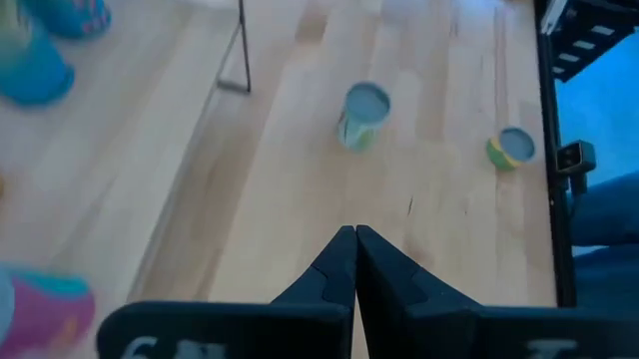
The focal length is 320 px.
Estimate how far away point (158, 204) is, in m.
0.282
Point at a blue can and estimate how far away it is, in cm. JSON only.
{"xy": [366, 106], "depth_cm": 43.6}
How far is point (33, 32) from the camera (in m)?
0.261
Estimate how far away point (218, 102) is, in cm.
49.5
